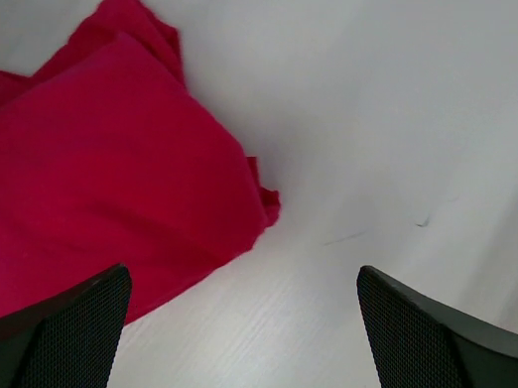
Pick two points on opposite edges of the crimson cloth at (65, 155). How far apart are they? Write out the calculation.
Actual span ≈ 20.5 cm
Edge pixels: (15, 74), (158, 305)
Apparent span = √((158 - 15)² + (305 - 74)²) = 272 px
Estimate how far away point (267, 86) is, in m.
0.303
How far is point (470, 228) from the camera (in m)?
0.317
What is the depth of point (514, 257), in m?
0.320
